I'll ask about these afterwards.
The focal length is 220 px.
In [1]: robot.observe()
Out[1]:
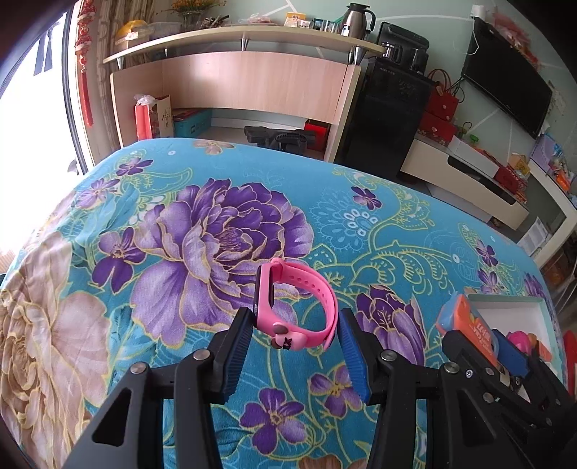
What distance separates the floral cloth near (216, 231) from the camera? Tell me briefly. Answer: I'd say 21.7 cm.
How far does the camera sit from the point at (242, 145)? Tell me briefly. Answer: Its depth is about 34.5 cm.
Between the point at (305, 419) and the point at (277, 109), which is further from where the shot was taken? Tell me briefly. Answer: The point at (277, 109), by depth.
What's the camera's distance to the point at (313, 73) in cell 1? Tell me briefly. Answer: 91.2 cm, roughly.
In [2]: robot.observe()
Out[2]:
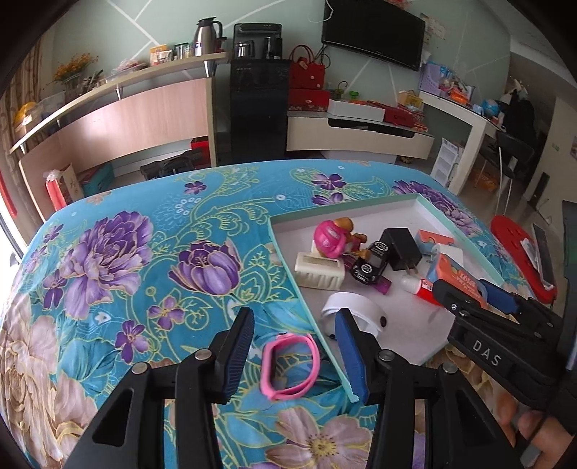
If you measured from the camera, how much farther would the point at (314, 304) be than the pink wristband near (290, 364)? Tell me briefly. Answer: The gap is 4.5 cm.
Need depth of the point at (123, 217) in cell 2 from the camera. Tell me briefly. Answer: 30.3 cm or so.
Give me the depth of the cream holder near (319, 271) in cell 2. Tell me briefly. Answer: The cream holder near (319, 271) in cell 2 sits about 21.8 cm away.
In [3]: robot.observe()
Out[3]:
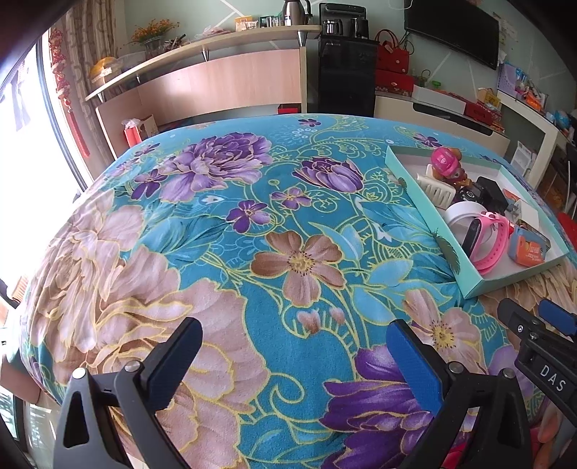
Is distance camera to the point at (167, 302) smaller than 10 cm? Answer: no
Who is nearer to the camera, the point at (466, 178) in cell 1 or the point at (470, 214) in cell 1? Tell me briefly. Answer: That would be the point at (466, 178) in cell 1.
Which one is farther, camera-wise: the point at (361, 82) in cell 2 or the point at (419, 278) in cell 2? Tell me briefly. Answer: That's the point at (361, 82) in cell 2.
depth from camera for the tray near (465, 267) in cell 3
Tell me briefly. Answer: It's 14.6 cm away.
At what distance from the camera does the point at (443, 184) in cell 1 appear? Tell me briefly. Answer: Maybe 110.4 cm.
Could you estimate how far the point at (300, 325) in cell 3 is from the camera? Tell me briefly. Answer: Looks like 14.8 cm.
